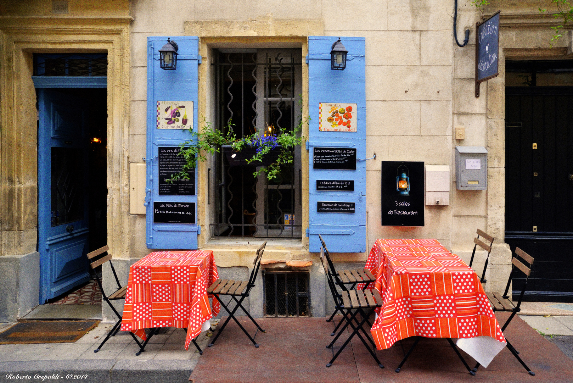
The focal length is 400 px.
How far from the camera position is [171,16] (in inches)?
200

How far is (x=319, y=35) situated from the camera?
4988 millimetres

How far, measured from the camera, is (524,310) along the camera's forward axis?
16.7 ft

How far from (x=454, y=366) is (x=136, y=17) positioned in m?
5.42

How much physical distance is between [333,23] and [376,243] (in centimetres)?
279

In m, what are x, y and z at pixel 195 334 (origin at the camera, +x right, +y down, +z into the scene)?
(-0.88, 1.38, 3.83)

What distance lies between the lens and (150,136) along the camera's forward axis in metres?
5.02

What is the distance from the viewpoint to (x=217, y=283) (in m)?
4.43

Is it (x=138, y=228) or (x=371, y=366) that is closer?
(x=371, y=366)

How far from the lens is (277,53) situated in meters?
5.44

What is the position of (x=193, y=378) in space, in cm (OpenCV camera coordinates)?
(-84, 169, 357)

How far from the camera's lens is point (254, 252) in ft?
16.4

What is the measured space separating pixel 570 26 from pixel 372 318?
174 inches

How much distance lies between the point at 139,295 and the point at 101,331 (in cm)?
124

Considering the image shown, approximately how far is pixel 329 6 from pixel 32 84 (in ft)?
13.4

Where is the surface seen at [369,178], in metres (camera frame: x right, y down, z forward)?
(1.06, -0.16, 5.05)

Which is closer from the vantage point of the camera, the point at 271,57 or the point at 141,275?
the point at 141,275

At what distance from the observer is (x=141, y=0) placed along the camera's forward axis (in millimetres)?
5090

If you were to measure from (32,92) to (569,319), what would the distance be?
7.51 metres

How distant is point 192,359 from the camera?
3959 mm

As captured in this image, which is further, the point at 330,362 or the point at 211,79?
the point at 211,79
